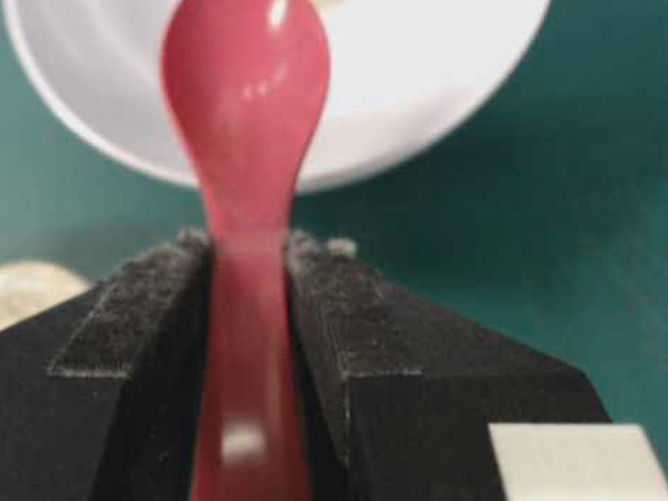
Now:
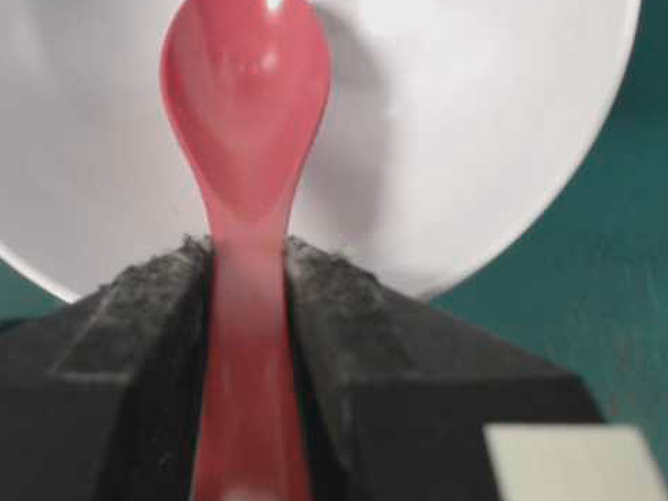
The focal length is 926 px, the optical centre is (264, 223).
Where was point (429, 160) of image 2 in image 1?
[431, 94]
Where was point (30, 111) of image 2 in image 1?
[116, 92]
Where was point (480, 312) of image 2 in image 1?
[497, 239]
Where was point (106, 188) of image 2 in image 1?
[178, 143]
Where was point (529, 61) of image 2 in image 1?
[493, 1]
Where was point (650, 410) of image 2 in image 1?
[659, 302]
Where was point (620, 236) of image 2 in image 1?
[601, 166]
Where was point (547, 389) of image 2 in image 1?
on the gripper
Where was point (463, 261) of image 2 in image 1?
[463, 109]
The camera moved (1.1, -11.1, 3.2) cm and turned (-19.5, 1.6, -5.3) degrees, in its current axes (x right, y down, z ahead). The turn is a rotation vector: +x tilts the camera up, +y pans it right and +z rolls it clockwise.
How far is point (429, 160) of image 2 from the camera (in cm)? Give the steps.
In image 1: (431, 94)
Lens distortion: small
Corrected for the turn = (431, 94) rotated by (19.5, -1.6, 5.3) degrees = (449, -238)
Shift in y = -238 - 160 = -398 px
Pixels from centre = -238 - 223 = -461 px
Depth = (focal length * move down - pixels from centre * move ahead) / shift = (926 * (-11.1) - (-461) * 3.2) / (-398) = (-10278.6 - (-1475.2)) / (-398) = -8803.4 / (-398) = 22.1 cm
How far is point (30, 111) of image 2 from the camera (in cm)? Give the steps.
In image 1: (116, 92)
Lens distortion: small
Corrected for the turn = (116, 92) rotated by (19.5, -1.6, 5.3) degrees = (100, -278)
Shift in y = -278 - 111 = -389 px
Pixels from centre = -278 - 223 = -501 px
Depth = (focal length * move down - pixels from centre * move ahead) / shift = (926 * (-11.1) - (-501) * 3.2) / (-389) = (-10278.6 - (-1603.2)) / (-389) = -8675.4 / (-389) = 22.3 cm
